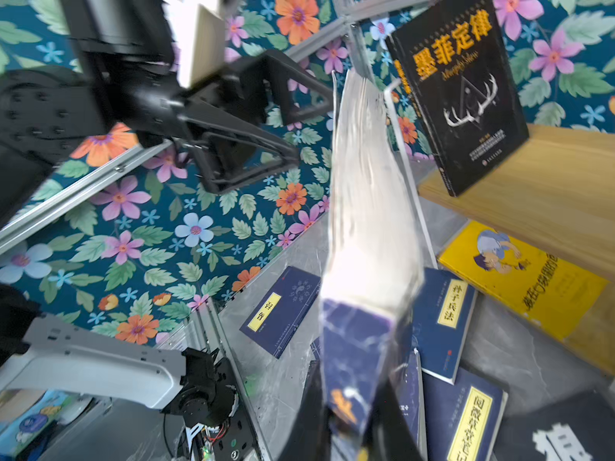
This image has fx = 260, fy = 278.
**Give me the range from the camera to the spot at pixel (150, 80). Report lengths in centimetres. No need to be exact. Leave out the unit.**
25

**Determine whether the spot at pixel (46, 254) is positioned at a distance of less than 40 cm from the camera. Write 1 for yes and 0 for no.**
0

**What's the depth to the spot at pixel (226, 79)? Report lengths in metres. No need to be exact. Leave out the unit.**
0.23

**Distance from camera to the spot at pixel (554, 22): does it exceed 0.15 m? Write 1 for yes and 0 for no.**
1

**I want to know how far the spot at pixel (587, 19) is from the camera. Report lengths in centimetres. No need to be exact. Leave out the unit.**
32

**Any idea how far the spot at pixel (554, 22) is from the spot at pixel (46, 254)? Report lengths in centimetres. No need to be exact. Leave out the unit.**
103

